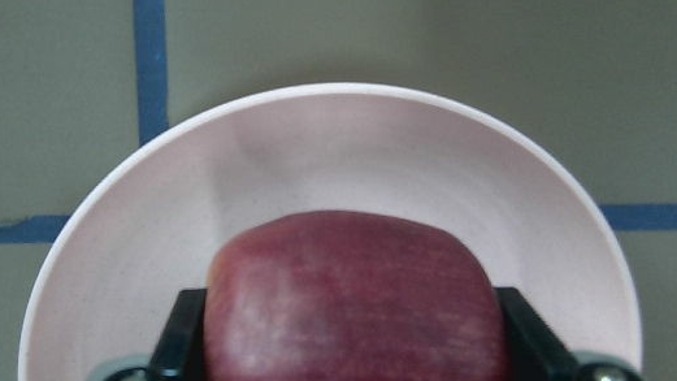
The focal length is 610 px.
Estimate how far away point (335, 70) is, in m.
0.200
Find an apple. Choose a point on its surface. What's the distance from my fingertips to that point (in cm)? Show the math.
Where the fingertips would meet: pixel (347, 320), depth ~ 15.9 cm
Apple: pixel (355, 354), depth ~ 11.9 cm
Forward = object depth - fingertip depth = 11.9 - 15.9 = -4.0 cm
Right of the fingertips ~ -0.1 cm
Down from the fingertips ~ -0.3 cm
Straight-line distance = sqrt(forward**2 + right**2 + down**2) = sqrt((-4.0)**2 + (-0.1)**2 + (-0.3)**2) = 4.0 cm
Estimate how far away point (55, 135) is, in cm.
20.0
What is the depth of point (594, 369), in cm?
11.0
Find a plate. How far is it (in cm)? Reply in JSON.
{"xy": [413, 155], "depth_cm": 19.2}
